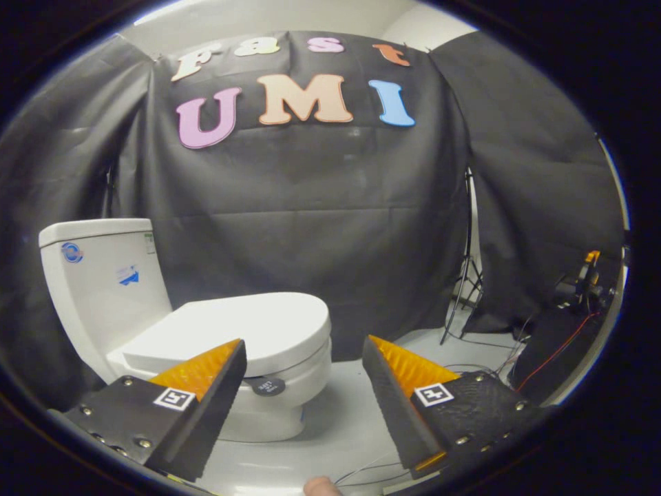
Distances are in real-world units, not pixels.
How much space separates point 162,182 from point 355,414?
3.988ft

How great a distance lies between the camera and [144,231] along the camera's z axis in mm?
489

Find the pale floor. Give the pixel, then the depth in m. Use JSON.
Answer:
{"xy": [341, 420], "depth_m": 0.482}

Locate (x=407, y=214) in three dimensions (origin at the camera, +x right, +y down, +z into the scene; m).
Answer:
(0.288, -0.143, 0.803)

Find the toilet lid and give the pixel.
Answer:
(245, 327)

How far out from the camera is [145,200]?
2.257 ft

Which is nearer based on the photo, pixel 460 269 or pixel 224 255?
pixel 224 255

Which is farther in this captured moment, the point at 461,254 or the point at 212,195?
the point at 461,254

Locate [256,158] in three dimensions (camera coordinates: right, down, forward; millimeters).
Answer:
(-272, -393, 765)

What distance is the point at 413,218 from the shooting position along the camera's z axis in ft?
2.651

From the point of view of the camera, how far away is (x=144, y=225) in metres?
0.491

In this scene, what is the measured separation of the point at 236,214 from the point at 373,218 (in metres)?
0.502

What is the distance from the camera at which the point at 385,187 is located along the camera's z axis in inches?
31.19

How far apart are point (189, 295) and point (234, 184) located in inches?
21.72

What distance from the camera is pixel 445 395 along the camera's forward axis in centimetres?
6.2

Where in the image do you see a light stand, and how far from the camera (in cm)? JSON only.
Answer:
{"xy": [465, 275], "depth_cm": 92.8}

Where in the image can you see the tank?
(100, 282)

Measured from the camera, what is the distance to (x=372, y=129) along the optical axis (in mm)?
775

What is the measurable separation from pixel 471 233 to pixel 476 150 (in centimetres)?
45.2

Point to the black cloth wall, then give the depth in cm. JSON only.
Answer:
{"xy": [300, 207], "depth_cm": 79.8}

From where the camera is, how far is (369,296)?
85.4cm

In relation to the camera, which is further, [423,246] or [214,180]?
[423,246]
